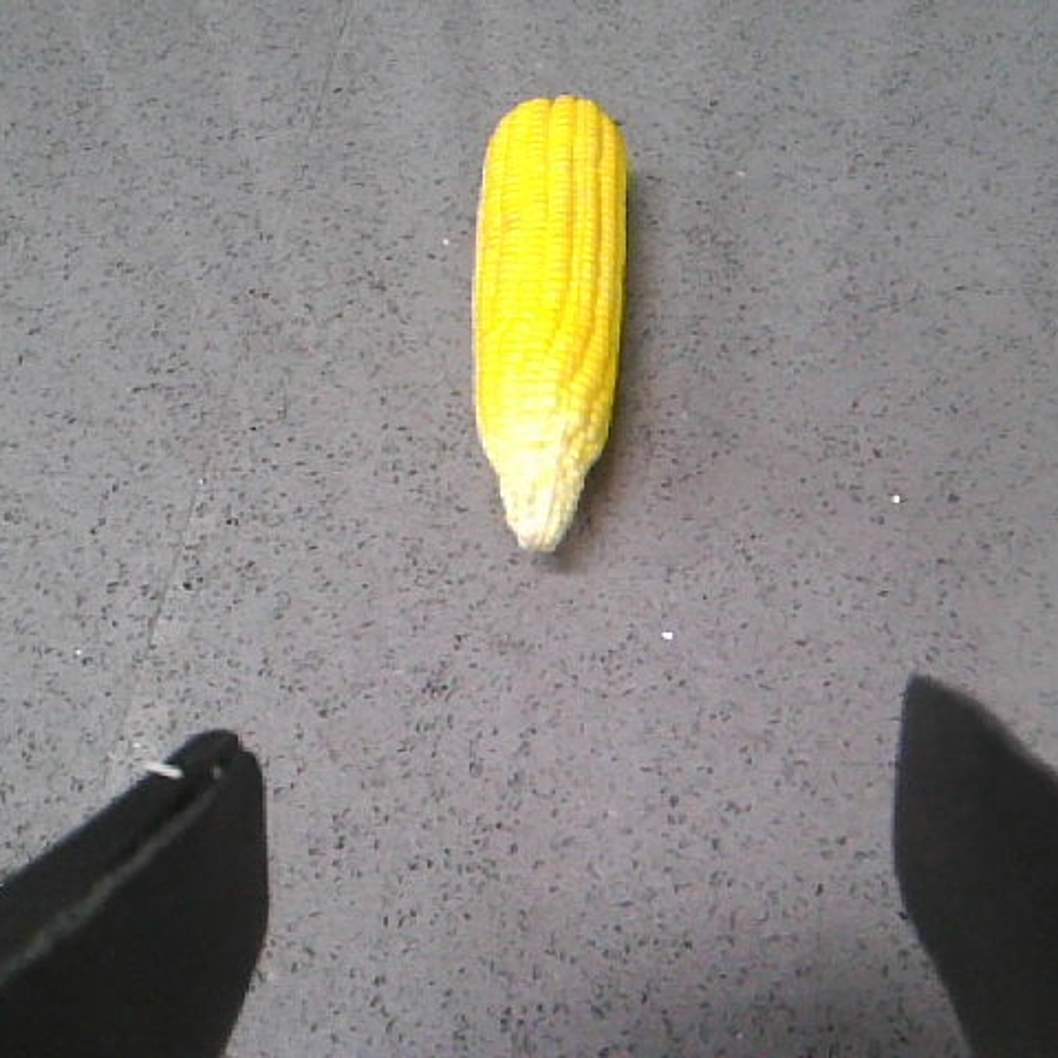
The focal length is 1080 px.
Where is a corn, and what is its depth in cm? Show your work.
Position in the image: (552, 232)
Endpoints: (475, 319), (621, 327)
Apparent size = √((621 - 475)² + (327 - 319)²) = 146 px
Real size ≈ 4.6 cm
Depth = focal length × real size / apparent size = 1080 × 4.6 / 146 = 34.0 cm
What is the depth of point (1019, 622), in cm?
31.3
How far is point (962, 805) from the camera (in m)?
0.10
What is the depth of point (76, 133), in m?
0.45
